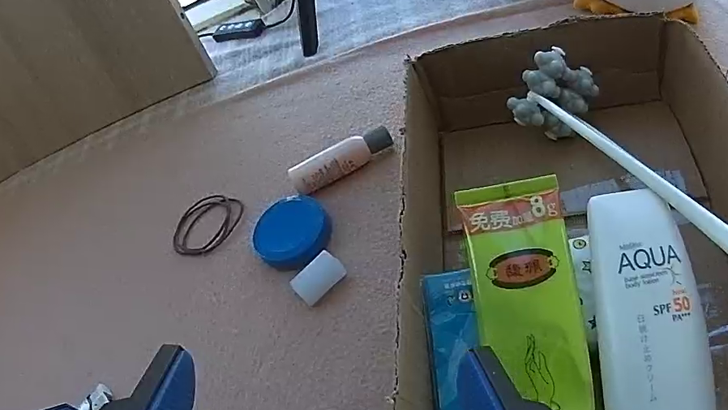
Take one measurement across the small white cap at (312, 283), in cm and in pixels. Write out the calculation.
Actual span ≈ 3.1 cm
Endpoints: (298, 298), (337, 259)
Span in pixels = √((337 − 298)² + (298 − 259)²) = 55 px
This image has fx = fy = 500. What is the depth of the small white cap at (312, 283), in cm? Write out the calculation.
Depth = focal length × actual span ÷ span in pixels = 500 × 3.1 ÷ 55 = 28.2 cm
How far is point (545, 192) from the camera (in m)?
0.20
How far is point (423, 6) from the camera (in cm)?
42.8
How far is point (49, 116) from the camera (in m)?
0.54
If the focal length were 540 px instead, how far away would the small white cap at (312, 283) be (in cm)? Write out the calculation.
Depth = focal length × actual span ÷ span in pixels = 540 × 3.1 ÷ 55 = 30.4 cm
